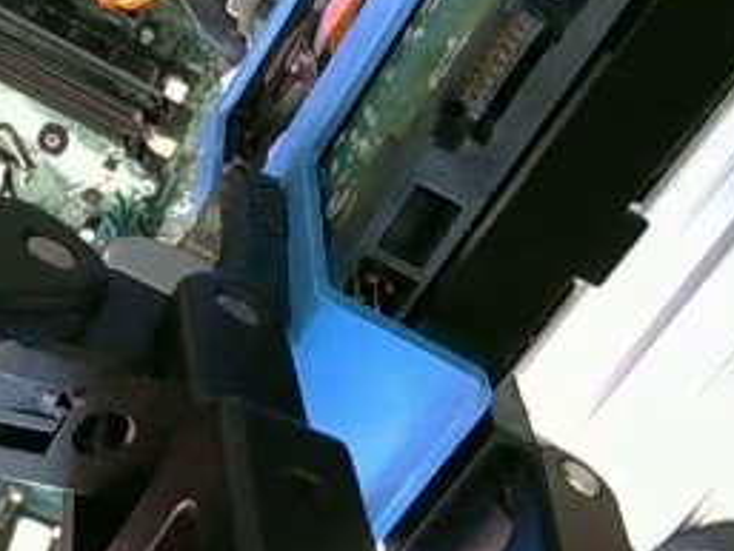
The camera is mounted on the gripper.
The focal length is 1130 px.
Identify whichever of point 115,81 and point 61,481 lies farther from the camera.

Point 115,81 is the more distant one.

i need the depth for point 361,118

About 6.2 inches.

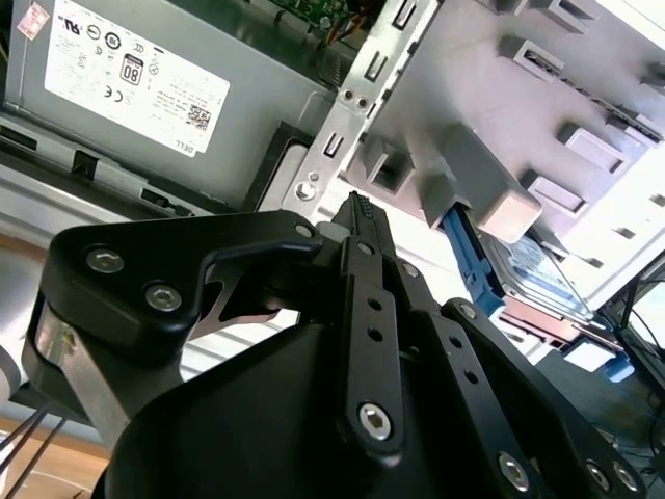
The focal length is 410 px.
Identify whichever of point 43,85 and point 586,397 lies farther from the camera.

Point 586,397 is the more distant one.

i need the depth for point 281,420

About 2.6 inches.

